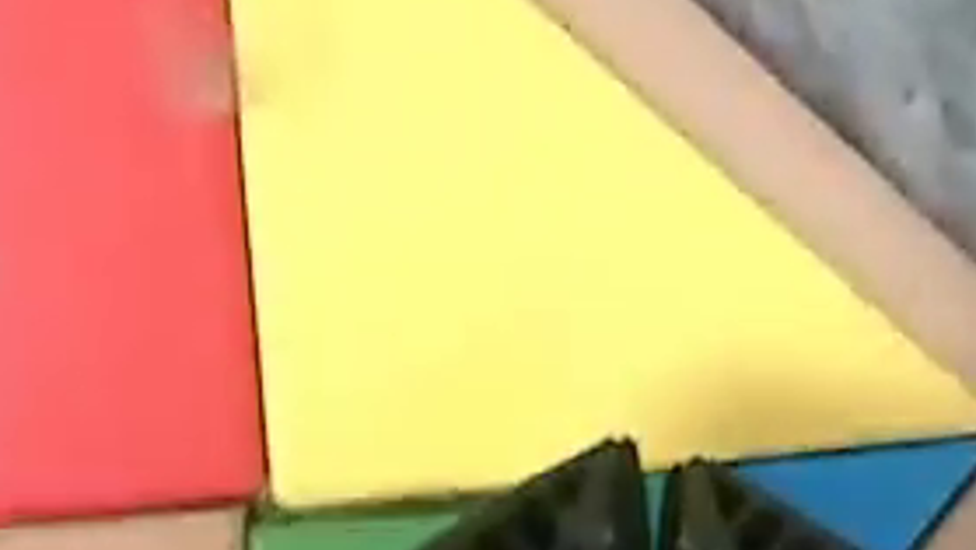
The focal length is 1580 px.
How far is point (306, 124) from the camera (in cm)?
14.5
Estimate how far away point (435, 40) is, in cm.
14.7
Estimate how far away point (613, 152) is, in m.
0.150
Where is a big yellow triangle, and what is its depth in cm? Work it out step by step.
Location: (508, 275)
Opposite edges: (270, 447), (606, 71)
Size in pixels = √((606 - 270)² + (447 - 71)²) = 504 px
True size ≈ 4.6 cm
Distance = focal length × true size / size in pixels = 1580 × 4.6 / 504 = 14.4 cm
